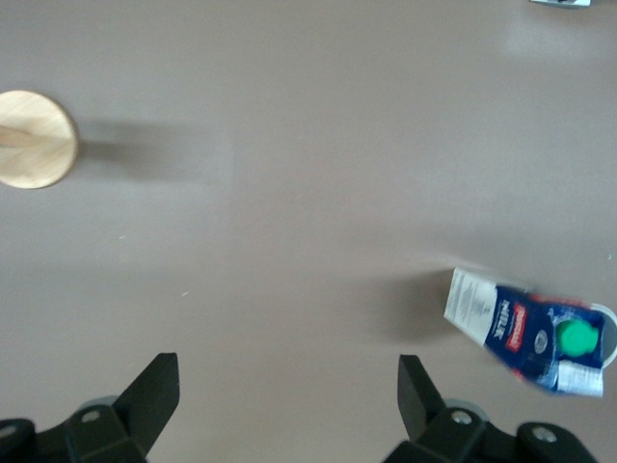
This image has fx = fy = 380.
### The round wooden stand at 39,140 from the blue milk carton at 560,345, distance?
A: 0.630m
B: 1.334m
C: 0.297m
A

